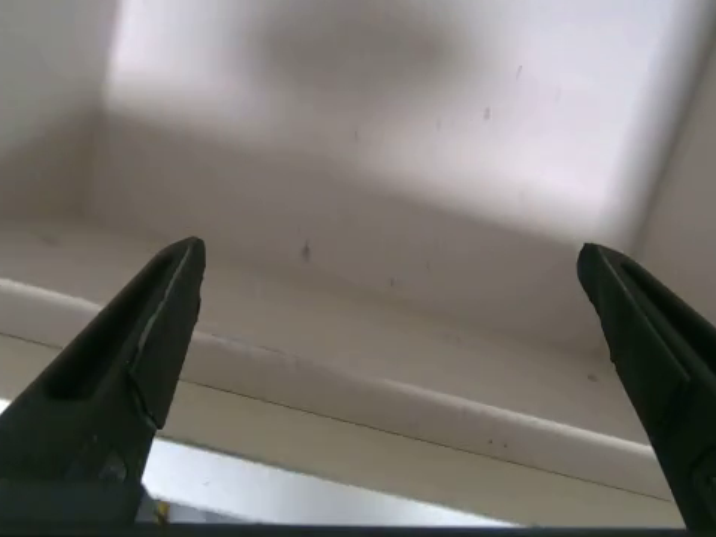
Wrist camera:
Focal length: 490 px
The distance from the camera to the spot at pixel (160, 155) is 28.9 centimetres.
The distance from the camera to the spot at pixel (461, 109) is 29.9 centimetres.
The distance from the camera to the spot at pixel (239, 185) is 29.5 centimetres.
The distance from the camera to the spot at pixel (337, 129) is 29.7 centimetres.
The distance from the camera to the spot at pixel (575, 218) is 31.2 centimetres.
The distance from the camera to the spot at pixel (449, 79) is 29.6 centimetres.
